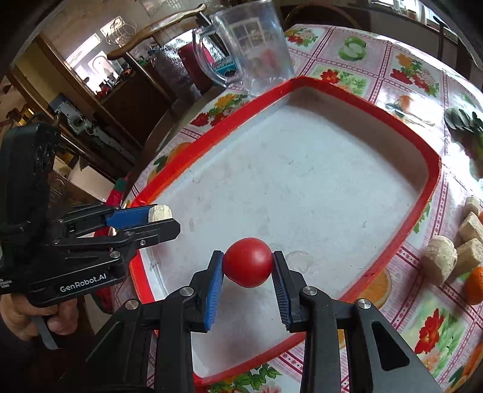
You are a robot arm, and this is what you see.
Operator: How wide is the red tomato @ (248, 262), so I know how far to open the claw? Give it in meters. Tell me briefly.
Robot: Somewhere near 0.030 meters.
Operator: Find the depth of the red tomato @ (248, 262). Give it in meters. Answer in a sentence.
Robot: That's 0.103 meters.
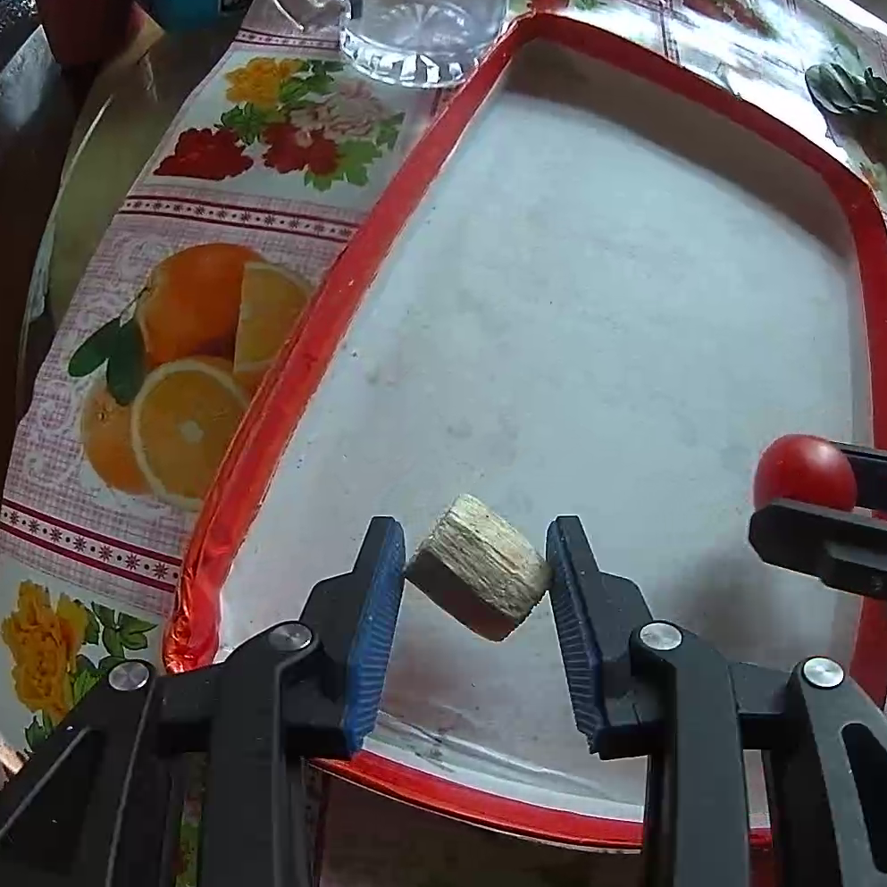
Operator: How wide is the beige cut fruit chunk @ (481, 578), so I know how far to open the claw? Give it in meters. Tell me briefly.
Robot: Somewhere near 0.026 meters.
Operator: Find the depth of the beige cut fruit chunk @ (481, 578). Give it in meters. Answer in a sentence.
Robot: That's 0.105 meters.
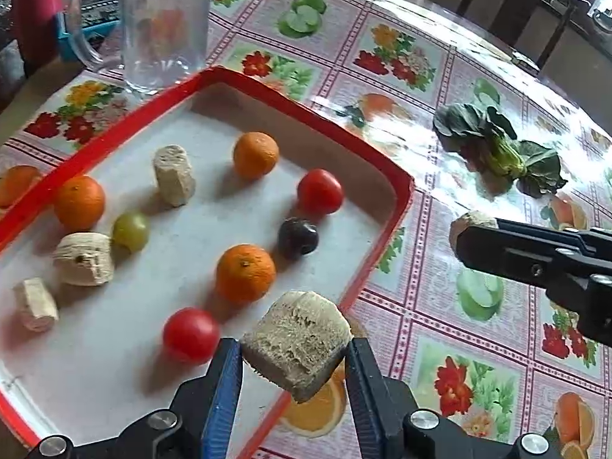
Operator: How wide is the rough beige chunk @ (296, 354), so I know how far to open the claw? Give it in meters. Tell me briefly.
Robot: Somewhere near 0.029 meters.
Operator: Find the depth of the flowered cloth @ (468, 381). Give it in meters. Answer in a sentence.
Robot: That's 0.238 meters.
